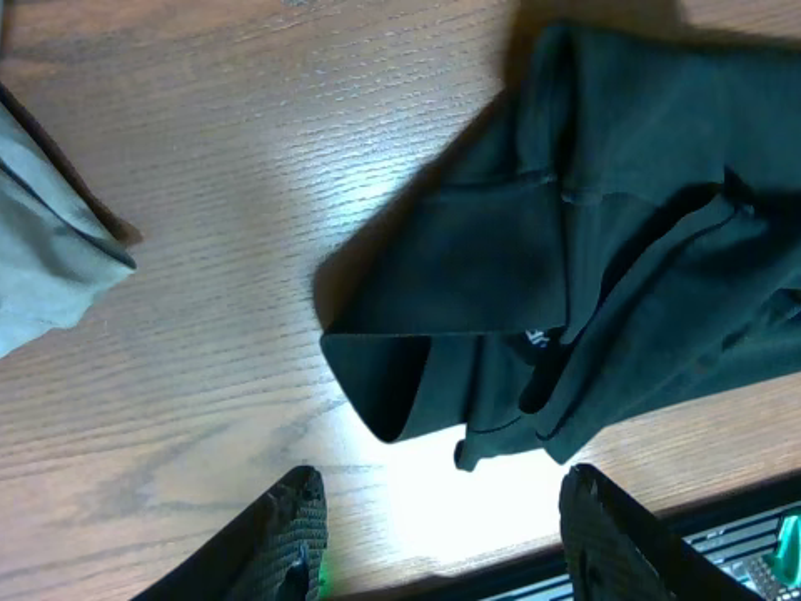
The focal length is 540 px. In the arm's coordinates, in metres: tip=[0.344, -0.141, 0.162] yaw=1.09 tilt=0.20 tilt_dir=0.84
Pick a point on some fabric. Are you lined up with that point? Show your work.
Fabric: at (686, 234)
Where the gripper would land: (368, 193)
Gap right in the picture ~ 0.142 m
Gap up in the picture ~ -0.017 m
Picture right, in the arm's axes = (cos(yaw), sin(yaw)) = (cos(1.09), sin(1.09)) = (0.462, 0.887)
Picture up, in the arm's axes = (-sin(yaw), cos(yaw)) = (-0.887, 0.462)
Move = gap right * picture right + gap up * picture up = 0.142 * (0.462, 0.887) + (-0.017) * (-0.887, 0.462) = (0.081, 0.118) m
New position = tip + move = (0.344, -0.141) + (0.081, 0.118) = (0.425, -0.023) m
Length of the move = sqrt(0.081**2 + 0.118**2) = 0.143 m
Lined up (within 0.02 m)? 0.143 >= 0.02, so no
